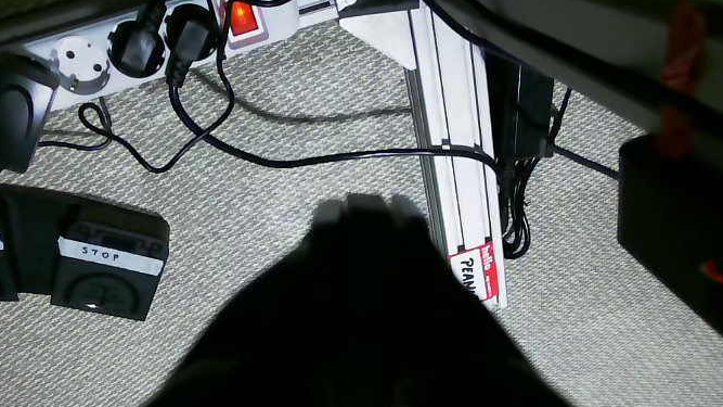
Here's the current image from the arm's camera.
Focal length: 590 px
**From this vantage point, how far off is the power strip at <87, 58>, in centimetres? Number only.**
43.7

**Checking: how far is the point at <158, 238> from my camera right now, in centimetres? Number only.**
55.8

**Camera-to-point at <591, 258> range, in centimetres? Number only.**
75.1

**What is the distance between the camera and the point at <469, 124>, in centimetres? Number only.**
54.0

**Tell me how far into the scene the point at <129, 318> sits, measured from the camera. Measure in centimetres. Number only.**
58.4

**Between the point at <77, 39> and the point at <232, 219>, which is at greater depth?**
point at <232, 219>

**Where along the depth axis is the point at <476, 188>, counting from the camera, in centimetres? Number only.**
58.5

